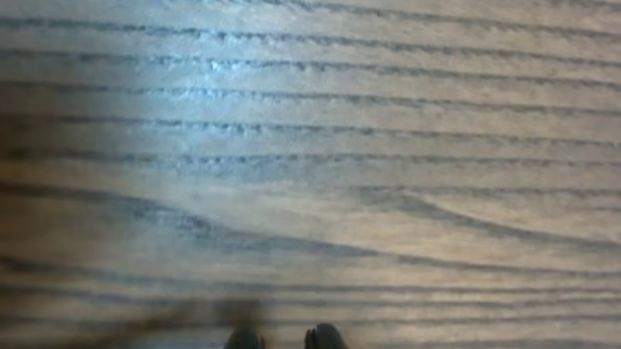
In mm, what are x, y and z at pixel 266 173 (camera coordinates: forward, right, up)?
(114, -10, 0)

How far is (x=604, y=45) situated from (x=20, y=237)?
15.8 centimetres

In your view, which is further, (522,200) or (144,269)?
(522,200)

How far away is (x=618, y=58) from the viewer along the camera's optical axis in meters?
0.156

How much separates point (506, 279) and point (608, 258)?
4.0cm

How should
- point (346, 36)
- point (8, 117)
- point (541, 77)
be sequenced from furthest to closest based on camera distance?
1. point (541, 77)
2. point (346, 36)
3. point (8, 117)

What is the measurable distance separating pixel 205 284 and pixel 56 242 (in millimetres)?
31

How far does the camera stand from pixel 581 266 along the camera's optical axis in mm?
157

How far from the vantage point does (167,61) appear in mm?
103

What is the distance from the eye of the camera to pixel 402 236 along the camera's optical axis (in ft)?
0.426

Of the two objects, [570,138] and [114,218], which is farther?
[570,138]

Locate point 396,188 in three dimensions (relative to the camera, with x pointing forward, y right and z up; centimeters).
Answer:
(12.8, 2.0, -0.3)

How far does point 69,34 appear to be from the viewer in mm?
95

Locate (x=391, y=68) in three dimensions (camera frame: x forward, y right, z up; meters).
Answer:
(0.124, 0.019, 0.025)

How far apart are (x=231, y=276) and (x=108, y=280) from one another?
1.01 inches

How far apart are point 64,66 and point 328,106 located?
56 mm

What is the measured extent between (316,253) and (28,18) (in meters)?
0.076

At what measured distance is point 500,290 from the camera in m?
0.145

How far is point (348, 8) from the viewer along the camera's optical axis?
4.66 inches

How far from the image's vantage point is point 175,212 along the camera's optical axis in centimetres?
10.6

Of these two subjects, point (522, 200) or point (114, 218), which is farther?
point (522, 200)

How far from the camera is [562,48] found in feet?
0.481

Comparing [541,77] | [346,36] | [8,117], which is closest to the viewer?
[8,117]
